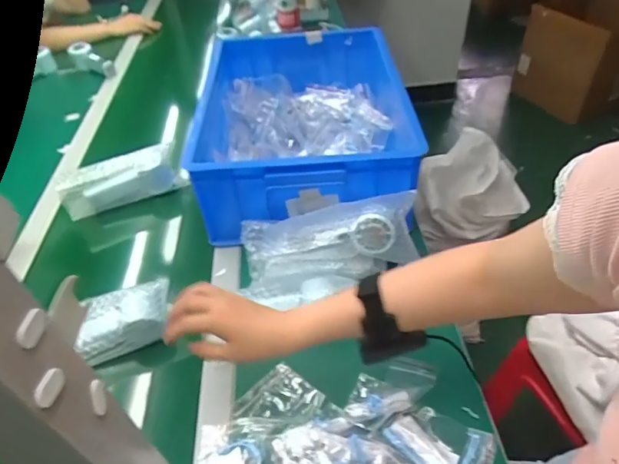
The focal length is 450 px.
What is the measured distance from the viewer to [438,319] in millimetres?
414

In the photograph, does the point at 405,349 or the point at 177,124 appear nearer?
the point at 405,349

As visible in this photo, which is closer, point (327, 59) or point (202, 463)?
point (202, 463)

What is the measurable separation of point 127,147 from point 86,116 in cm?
46.2

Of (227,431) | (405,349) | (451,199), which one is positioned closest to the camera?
(405,349)

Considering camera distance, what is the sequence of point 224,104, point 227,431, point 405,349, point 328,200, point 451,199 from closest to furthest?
point 405,349
point 227,431
point 328,200
point 224,104
point 451,199

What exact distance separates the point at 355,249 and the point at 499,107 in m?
2.276

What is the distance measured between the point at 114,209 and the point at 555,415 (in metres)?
0.842

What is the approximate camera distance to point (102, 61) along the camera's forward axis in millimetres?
1150

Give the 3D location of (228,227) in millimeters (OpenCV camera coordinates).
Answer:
(-126, -8, 701)

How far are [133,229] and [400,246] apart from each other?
55.6 cm

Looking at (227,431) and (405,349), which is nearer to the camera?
(405,349)

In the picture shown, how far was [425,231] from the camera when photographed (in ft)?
4.136

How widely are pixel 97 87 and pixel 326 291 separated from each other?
3.011ft

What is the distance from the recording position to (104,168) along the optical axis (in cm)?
77.2

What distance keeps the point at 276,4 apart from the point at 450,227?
788mm

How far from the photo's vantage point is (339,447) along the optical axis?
1.565 ft

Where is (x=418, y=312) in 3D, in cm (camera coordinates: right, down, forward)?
(10.0, 7.4, 41.4)

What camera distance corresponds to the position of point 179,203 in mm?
891

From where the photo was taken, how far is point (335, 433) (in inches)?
19.41

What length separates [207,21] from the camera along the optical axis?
181.2cm

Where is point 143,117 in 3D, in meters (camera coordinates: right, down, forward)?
(-0.562, -0.387, 1.523)

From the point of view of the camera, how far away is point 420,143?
23.96 inches
